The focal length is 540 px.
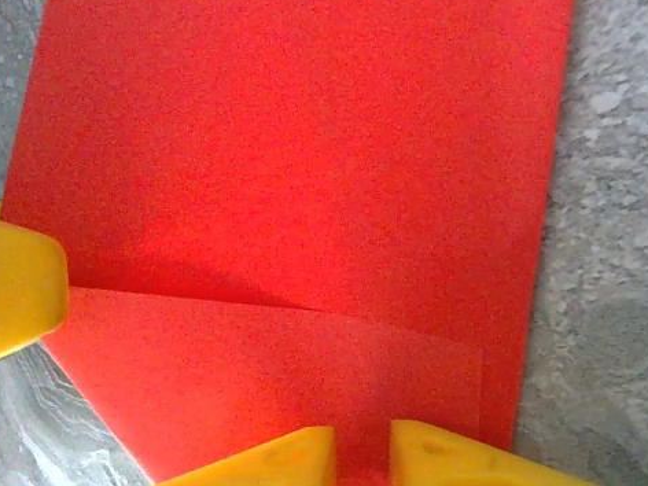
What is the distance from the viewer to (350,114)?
89mm

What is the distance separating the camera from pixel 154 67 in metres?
0.11

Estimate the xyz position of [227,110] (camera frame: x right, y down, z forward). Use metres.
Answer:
(-0.018, -0.025, 0.102)

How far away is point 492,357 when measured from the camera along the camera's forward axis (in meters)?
0.08

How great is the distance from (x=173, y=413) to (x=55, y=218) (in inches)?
1.98

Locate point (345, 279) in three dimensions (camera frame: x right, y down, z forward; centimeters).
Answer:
(0.4, 0.6, 9.2)

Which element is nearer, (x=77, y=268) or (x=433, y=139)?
(x=433, y=139)

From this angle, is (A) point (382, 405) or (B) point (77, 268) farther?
(B) point (77, 268)

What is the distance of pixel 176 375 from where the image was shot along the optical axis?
4.28 inches

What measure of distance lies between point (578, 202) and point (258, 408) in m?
0.07

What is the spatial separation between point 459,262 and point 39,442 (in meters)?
0.15

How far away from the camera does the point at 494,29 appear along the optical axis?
75 millimetres

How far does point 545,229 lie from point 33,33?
5.46 inches

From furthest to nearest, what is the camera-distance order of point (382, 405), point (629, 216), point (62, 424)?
point (62, 424) → point (382, 405) → point (629, 216)

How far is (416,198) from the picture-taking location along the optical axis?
0.08 metres

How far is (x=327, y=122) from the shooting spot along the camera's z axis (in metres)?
0.09

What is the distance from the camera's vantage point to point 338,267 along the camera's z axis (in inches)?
3.64

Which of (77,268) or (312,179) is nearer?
(312,179)

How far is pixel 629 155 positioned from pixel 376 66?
0.131 ft

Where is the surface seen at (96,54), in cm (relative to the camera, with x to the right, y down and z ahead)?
(-4.8, -4.0, 11.8)

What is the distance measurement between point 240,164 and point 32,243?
0.04 metres

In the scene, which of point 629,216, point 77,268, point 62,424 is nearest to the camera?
point 629,216

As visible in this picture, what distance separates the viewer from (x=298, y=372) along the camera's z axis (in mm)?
97
